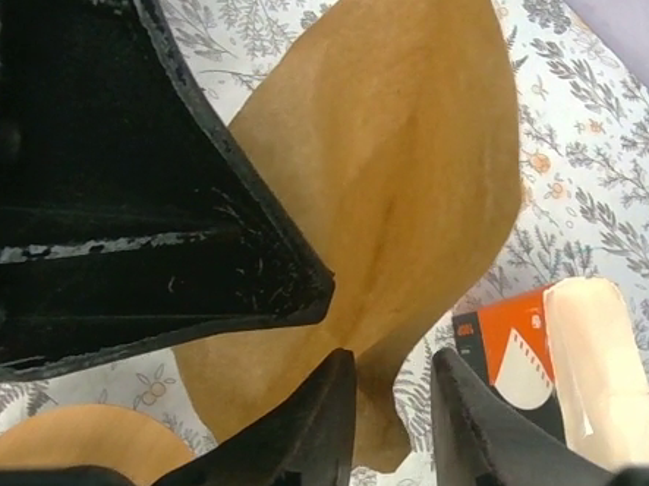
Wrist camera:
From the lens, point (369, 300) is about 14.8 cm away.
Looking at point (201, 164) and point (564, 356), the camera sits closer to point (201, 164).
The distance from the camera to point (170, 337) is 12.9 cm.
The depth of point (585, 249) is 51.3 cm.
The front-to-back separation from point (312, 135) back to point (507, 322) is 25.8 cm.
